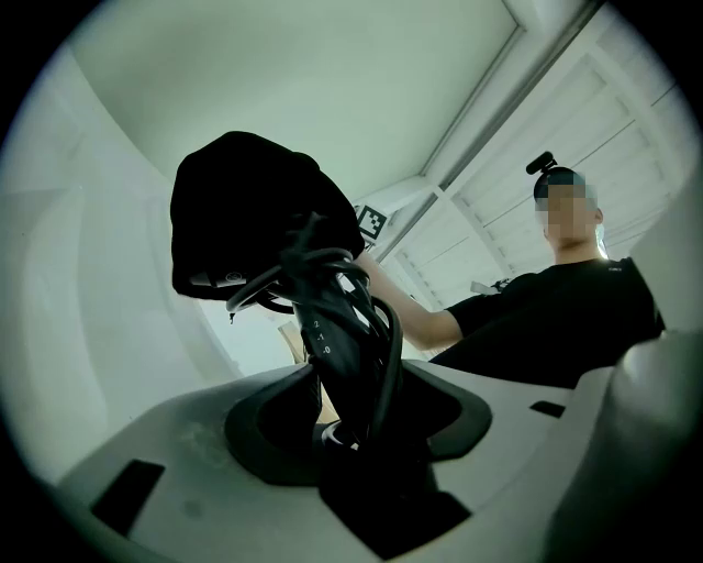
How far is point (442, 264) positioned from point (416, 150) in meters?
1.902

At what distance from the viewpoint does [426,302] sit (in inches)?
125.26

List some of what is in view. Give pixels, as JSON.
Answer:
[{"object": "bag", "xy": [246, 216]}, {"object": "black hair dryer", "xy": [335, 341]}]

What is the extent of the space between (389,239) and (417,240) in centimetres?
51.0

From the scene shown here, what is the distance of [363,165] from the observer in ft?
2.971

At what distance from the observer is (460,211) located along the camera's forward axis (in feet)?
5.057

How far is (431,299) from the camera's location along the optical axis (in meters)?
3.175

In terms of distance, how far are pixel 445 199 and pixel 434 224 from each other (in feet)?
1.993

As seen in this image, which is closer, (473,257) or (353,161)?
(353,161)

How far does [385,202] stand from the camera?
4.311ft

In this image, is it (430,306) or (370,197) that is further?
(430,306)

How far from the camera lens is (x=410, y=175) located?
139.6cm

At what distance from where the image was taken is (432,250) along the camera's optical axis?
8.208 ft

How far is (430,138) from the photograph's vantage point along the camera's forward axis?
38.17 inches

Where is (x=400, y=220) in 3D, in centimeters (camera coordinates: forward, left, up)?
(228.9, -70.2, 88.0)

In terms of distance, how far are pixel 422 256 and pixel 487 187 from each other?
1.648m

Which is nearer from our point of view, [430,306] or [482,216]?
[482,216]

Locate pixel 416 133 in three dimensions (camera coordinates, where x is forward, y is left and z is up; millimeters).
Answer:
(857, -435, 993)
